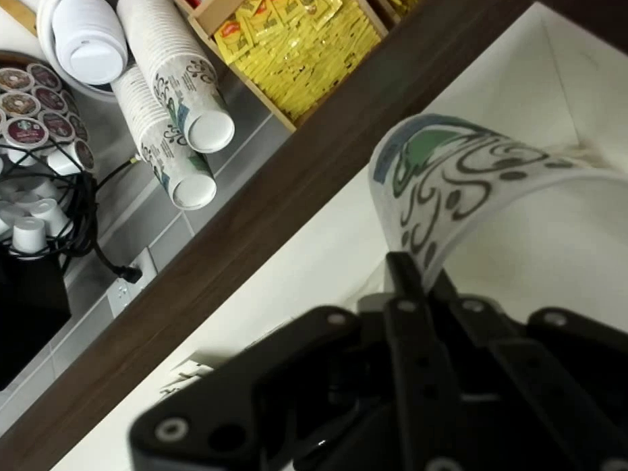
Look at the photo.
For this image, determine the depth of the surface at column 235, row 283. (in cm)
29.4 centimeters
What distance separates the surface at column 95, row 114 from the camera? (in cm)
86.2 centimeters
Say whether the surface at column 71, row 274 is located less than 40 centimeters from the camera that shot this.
no
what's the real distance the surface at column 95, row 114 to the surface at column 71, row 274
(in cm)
31.7 centimeters
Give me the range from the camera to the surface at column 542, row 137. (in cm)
32.1 centimeters
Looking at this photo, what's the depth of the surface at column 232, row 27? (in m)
0.548 meters
